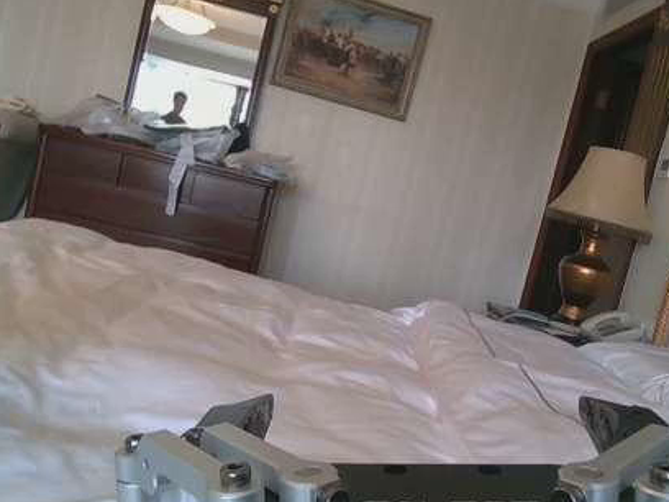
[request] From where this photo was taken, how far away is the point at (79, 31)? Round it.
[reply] 3.7 metres.
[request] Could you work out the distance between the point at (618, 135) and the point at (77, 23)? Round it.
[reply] 3.2 metres.
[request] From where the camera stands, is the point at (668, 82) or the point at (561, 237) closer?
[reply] The point at (668, 82).
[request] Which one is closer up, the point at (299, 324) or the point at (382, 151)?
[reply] The point at (299, 324).
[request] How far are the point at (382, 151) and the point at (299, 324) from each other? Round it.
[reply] 2.5 metres.
